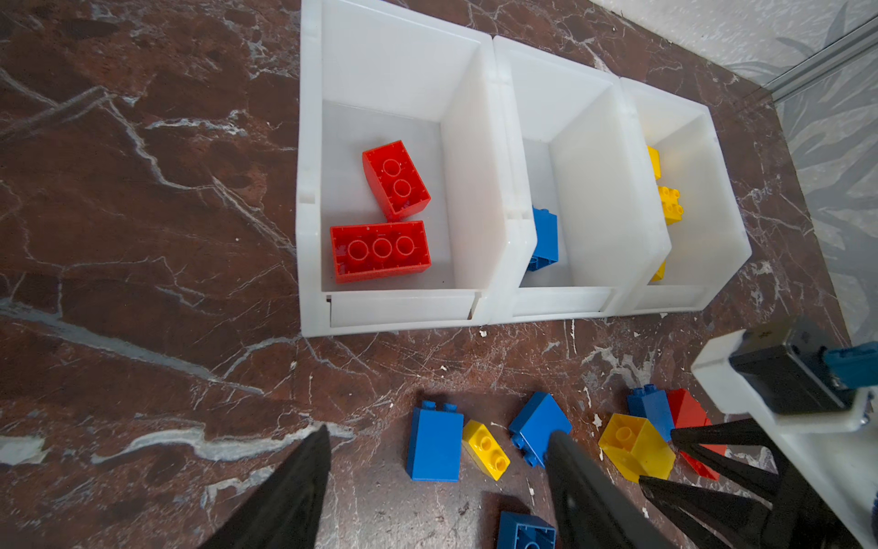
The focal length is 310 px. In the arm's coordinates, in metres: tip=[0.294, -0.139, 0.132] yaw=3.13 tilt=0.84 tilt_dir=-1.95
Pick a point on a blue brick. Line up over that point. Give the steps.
Blue brick: pixel (647, 401)
Spot straight below the gripper: (369, 408)
Gap right in the image ≈ 0.240 m
Gap up in the image ≈ -0.002 m
Image right, in the arm's axes = (cos(yaw), sin(yaw)) = (cos(3.13), sin(3.13)) = (-1.000, 0.012)
Image up, in the arm's axes = (-sin(yaw), cos(yaw)) = (-0.012, -1.000)
Move = gap right × image right + gap up × image up = 0.240 × (-1.000, 0.012) + (-0.002) × (-0.012, -1.000) = (-0.240, 0.005) m
Target = tip + move = (0.294, -0.139) + (-0.240, 0.005) = (0.054, -0.134) m
Length of the move = √((-0.240)² + 0.005²) = 0.240 m
Lined up before the move (within 0.02 m)? 0.240 ≥ 0.02, so no
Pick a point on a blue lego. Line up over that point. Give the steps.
Blue lego: pixel (437, 426)
Spot straight below the gripper: (369, 408)
Gap right in the image ≈ 0.042 m
Gap up in the image ≈ -0.010 m
Image right, in the arm's axes = (cos(yaw), sin(yaw)) = (cos(3.13), sin(3.13)) = (-1.000, 0.012)
Image up, in the arm's axes = (-sin(yaw), cos(yaw)) = (-0.012, -1.000)
Move = gap right × image right + gap up × image up = 0.042 × (-1.000, 0.012) + (-0.010) × (-0.012, -1.000) = (-0.042, 0.011) m
Target = tip + move = (0.294, -0.139) + (-0.042, 0.011) = (0.252, -0.128) m
Length of the move = √((-0.042)² + 0.011²) = 0.043 m
Lined up before the move (within 0.02 m)? 0.043 ≥ 0.02, so no
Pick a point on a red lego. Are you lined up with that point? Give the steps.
Red lego: pixel (400, 193)
Spot straight below the gripper: (369, 408)
Gap right in the image ≈ 0.011 m
Gap up in the image ≈ 0.141 m
Image right, in the arm's axes = (cos(yaw), sin(yaw)) = (cos(3.13), sin(3.13)) = (-1.000, 0.012)
Image up, in the arm's axes = (-sin(yaw), cos(yaw)) = (-0.012, -1.000)
Move = gap right × image right + gap up × image up = 0.011 × (-1.000, 0.012) + 0.141 × (-0.012, -1.000) = (-0.013, -0.141) m
Target = tip + move = (0.294, -0.139) + (-0.013, -0.141) = (0.281, -0.280) m
Length of the move = √((-0.013)² + (-0.141)²) = 0.142 m
Lined up (within 0.02 m)? 0.142 ≥ 0.02, so no
